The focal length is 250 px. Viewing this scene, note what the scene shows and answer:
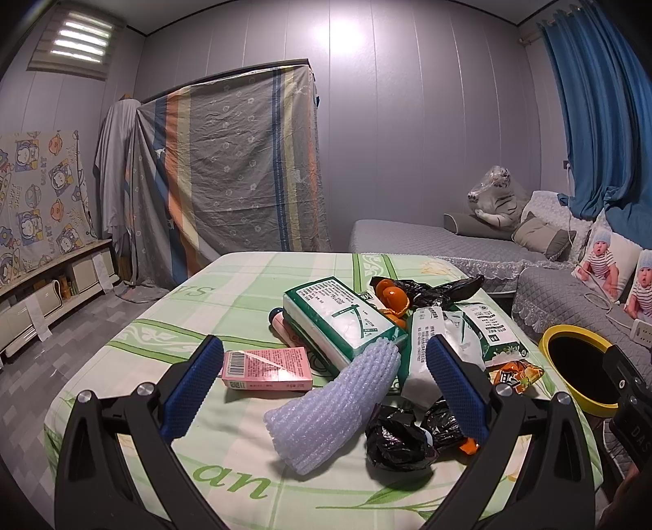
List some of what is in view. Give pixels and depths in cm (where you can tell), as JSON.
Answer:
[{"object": "barcode", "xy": [236, 363], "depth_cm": 25.6}, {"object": "table", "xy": [228, 294], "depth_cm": 49.7}, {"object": "crumpled black plastic bag", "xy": [401, 434], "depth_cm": 15.6}, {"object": "ribbed white foam net sleeve", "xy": [330, 402]}]

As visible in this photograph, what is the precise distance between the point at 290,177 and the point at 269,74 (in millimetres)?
762

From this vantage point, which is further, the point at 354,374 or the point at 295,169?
the point at 295,169

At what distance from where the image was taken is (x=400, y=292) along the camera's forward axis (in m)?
0.429

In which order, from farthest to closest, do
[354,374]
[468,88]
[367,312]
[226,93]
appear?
[468,88], [226,93], [367,312], [354,374]

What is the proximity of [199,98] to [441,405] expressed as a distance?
2.028m

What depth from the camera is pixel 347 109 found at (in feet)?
5.913

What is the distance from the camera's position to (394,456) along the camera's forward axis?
0.143 m

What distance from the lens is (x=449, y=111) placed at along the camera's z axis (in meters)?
1.708

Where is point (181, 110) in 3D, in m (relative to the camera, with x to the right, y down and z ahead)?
(-1.073, -1.145, 1.361)

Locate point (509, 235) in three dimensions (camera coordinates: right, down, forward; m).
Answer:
(1.532, -0.247, 1.676)

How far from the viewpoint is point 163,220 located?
5.330 feet

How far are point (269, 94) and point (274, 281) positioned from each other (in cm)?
140.9

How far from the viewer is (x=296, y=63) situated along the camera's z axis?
1.268 meters

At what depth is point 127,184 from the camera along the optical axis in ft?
4.976

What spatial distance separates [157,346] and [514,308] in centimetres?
150.4

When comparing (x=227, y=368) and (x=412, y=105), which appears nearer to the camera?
(x=227, y=368)

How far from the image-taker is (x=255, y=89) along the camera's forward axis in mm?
1317
